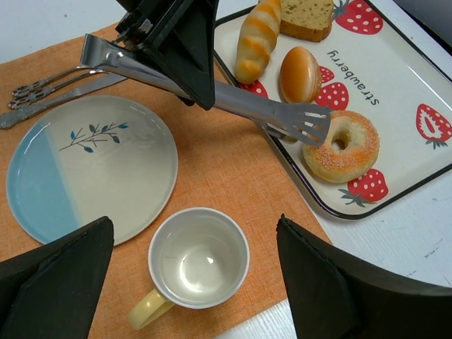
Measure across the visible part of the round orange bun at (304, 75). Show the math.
Physical size ≈ 5.6 cm
Edge pixels: (279, 75), (320, 75)
Size in the image = 320 - 279 = 41 px
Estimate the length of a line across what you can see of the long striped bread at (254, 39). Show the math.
Physical size ≈ 5.3 cm
Edge pixels: (238, 36), (275, 45)
Size in the image = √((275 - 238)² + (45 - 36)²) = 38 px
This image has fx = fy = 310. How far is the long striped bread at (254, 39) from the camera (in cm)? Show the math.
Depth = focal length × physical size / size in the image = 310 × 5.3 / 38 = 43.2 cm
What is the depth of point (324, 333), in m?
0.091
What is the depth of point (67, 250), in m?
0.101
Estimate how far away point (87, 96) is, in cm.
42.3
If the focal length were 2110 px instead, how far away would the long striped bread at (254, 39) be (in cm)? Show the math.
Depth = focal length × physical size / size in the image = 2110 × 5.3 / 38 = 294.3 cm
